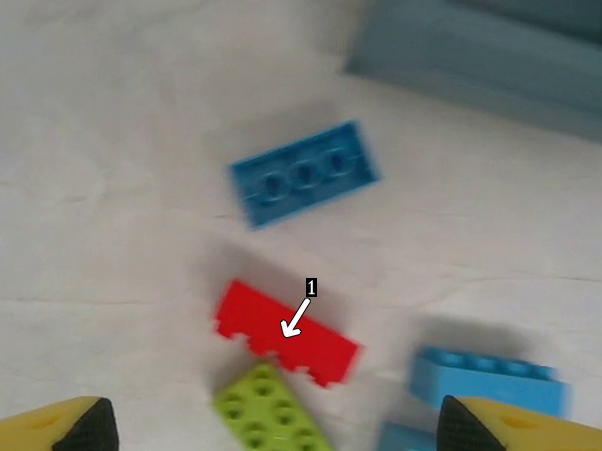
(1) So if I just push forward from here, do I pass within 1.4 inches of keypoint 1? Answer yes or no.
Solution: no
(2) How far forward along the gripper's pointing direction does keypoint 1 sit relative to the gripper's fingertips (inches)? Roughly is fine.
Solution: approximately 4 inches
